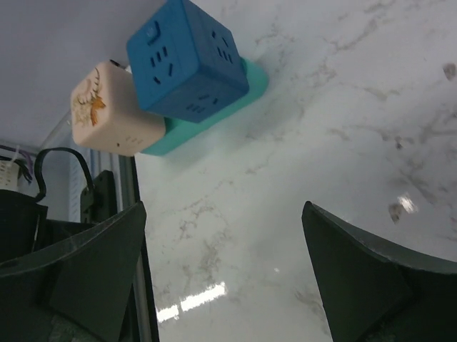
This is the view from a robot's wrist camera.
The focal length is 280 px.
**Question:** Would the blue socket cube at pixel (189,75) need a longer hook than the teal socket block at pixel (181,131) to pull it in to the camera?
(a) no
(b) yes
**Answer:** (a)

**Question:** Seen from the wrist camera, should the robot steer its gripper right or left to approach the teal socket block at pixel (181,131)?
(a) right
(b) left
**Answer:** (b)

**Question:** If the gripper moved sideways into the teal socket block at pixel (181,131), which side of the gripper, right or left, would lead into the contact, as the camera sees it?
(a) left
(b) right
**Answer:** (a)

**Question:** If you read the image row by row starting at the top edge, which of the blue socket cube at pixel (189,75) or the teal socket block at pixel (181,131) comes up first?
(a) the teal socket block
(b) the blue socket cube
**Answer:** (b)

